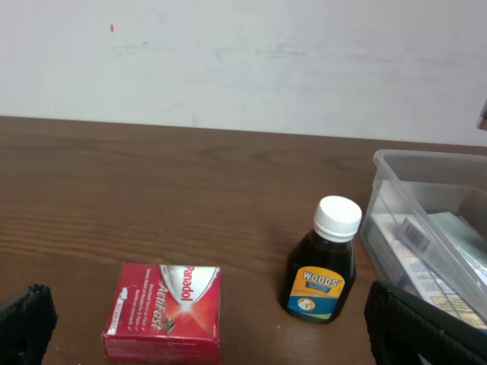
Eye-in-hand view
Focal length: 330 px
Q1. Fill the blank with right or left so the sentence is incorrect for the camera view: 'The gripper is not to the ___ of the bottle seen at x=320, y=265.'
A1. left

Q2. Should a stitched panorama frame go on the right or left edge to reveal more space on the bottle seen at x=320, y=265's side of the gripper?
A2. right

